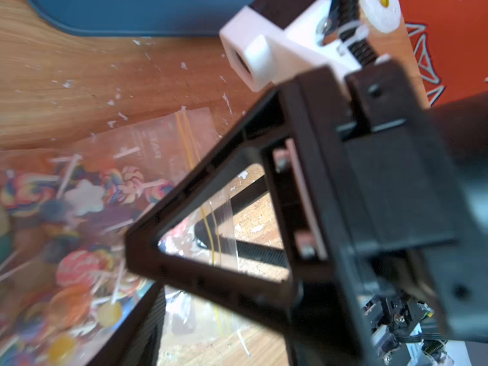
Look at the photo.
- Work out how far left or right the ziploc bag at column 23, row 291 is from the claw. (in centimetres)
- For the ziploc bag at column 23, row 291: 12.0 cm left.
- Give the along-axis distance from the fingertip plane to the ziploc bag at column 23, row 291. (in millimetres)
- 24 mm along the approach axis.
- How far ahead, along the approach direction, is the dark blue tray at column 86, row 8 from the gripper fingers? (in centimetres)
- Around 16.0 cm forward.
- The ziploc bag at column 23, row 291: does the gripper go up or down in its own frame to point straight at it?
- It's down.
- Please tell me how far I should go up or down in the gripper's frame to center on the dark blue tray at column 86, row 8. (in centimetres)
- It's 11.9 cm up in the gripper's frame.
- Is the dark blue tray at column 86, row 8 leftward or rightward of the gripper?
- Left!
